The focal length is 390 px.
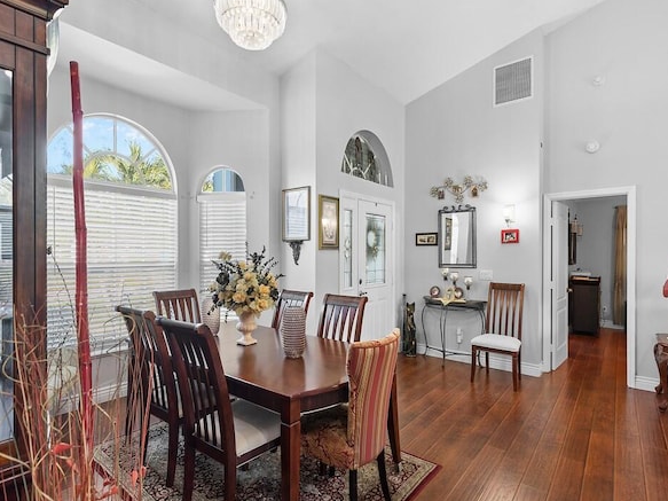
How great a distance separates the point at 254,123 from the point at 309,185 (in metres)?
0.98

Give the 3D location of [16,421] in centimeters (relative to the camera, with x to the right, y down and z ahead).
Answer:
(-87, 47, 108)

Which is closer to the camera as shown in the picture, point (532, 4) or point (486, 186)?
point (532, 4)

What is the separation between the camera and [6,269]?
1.08 metres

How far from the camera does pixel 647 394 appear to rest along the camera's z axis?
3958 millimetres

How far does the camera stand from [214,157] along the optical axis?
4.41m

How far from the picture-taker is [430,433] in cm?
310

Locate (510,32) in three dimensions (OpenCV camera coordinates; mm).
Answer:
(2022, -2494, 4415)

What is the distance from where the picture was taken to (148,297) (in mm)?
4036

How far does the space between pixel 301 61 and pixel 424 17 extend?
1310mm

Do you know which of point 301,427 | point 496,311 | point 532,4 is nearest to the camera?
point 301,427

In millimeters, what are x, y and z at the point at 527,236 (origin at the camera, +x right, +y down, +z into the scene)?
(2279, -164, 4559)

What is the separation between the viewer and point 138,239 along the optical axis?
3979mm

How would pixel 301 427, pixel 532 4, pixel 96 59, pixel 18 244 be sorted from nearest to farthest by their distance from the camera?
pixel 18 244, pixel 301 427, pixel 96 59, pixel 532 4

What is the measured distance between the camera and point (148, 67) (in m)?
3.33

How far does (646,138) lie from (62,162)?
574 centimetres

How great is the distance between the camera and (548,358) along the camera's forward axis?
4.65 meters

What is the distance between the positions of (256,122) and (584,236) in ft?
22.0

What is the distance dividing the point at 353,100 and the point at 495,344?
324cm

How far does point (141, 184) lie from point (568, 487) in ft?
14.4

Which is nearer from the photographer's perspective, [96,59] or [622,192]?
[96,59]

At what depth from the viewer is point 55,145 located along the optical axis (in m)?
3.40

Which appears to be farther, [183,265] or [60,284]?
[183,265]
